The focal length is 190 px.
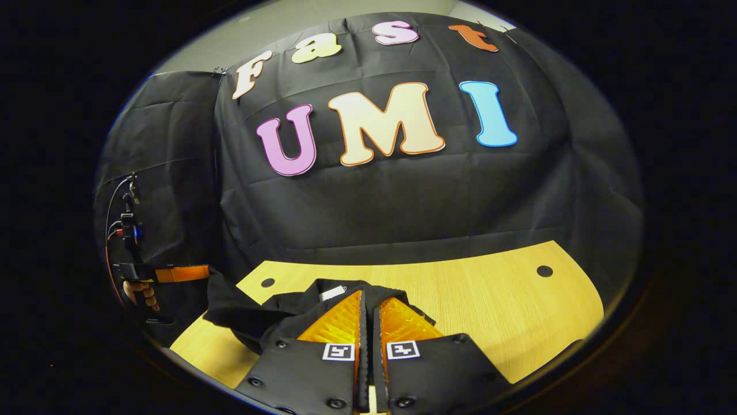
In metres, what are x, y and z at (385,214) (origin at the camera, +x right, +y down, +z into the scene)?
(0.076, -0.049, 0.696)

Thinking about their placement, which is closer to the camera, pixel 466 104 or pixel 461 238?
pixel 466 104

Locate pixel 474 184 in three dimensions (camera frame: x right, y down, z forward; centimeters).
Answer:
(38.1, -16.1, 56.7)

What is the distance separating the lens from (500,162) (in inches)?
19.64

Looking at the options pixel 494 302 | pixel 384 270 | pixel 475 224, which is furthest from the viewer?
pixel 475 224

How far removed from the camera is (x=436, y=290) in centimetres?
41.7

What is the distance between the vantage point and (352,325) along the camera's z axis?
0.301 ft

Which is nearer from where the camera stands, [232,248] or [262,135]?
[262,135]

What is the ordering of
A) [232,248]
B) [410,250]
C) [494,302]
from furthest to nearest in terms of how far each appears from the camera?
[232,248] > [410,250] > [494,302]

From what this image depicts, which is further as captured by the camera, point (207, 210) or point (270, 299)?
point (207, 210)

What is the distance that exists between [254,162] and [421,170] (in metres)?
0.707

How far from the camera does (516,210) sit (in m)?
0.558

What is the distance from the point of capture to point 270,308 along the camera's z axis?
427 mm

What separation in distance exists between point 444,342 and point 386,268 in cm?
49.9

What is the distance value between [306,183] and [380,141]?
13.25 inches

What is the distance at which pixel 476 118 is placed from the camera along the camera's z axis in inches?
17.90

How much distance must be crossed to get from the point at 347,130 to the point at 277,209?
1.612ft

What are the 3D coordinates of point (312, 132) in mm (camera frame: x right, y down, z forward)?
(-193, -392, 611)

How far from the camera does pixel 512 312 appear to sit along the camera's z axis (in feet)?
0.868

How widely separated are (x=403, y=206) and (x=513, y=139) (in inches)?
20.06

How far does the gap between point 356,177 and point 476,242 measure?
0.547 meters

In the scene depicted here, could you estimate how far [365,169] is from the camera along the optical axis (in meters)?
0.637

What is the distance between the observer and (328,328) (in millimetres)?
88
